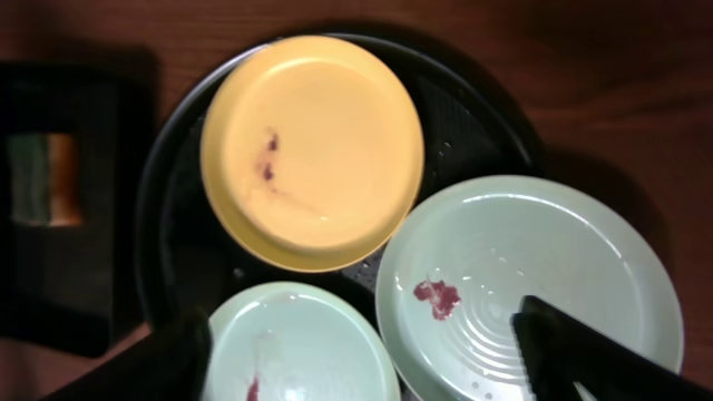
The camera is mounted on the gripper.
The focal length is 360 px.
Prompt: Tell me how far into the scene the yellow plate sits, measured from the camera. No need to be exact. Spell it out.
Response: Thirty-one centimetres.

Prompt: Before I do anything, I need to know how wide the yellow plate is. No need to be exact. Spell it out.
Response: Nineteen centimetres.

